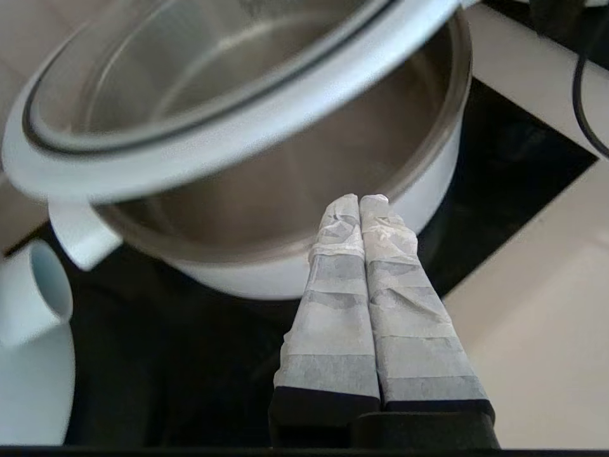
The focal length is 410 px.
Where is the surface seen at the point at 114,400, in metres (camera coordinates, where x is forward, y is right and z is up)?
(0.359, -0.163, -0.148)

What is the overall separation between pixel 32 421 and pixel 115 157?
9.94 inches

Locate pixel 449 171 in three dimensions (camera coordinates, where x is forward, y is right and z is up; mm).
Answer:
(326, 116, 46)

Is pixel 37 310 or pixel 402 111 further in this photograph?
pixel 402 111

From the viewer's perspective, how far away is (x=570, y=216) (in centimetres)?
34.0

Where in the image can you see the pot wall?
(234,283)

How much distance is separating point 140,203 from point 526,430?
0.352 meters

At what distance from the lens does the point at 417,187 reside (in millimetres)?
275

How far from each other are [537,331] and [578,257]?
74mm

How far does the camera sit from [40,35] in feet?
1.476

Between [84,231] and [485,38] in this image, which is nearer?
[84,231]

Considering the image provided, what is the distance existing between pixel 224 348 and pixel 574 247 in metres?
0.305

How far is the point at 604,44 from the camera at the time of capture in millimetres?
395

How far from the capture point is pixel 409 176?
253 mm

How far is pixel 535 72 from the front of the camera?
1.320 ft

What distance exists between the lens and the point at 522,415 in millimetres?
283

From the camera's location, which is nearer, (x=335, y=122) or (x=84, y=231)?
(x=84, y=231)

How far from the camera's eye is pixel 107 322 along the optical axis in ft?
1.291
